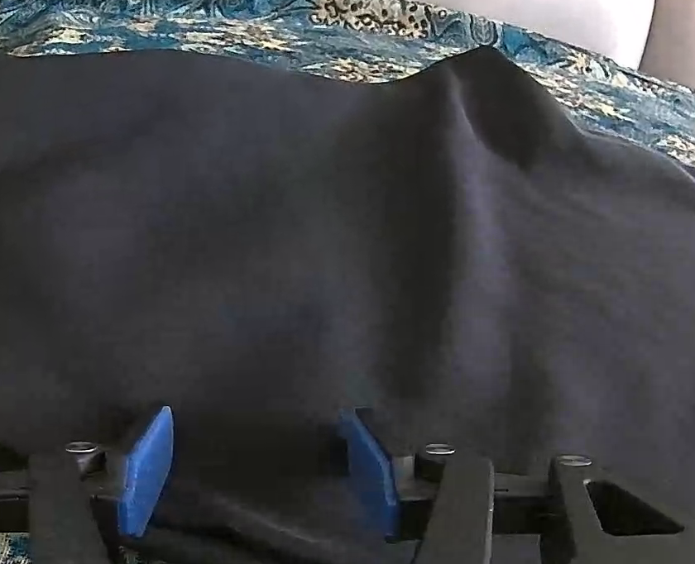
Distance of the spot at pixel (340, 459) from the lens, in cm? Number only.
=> 15.9
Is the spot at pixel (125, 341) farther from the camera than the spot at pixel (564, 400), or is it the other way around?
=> spot at pixel (564, 400)
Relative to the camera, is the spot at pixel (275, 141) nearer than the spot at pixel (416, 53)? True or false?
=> true
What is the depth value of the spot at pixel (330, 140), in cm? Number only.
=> 24.8
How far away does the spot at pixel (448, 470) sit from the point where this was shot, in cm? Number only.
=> 9.6
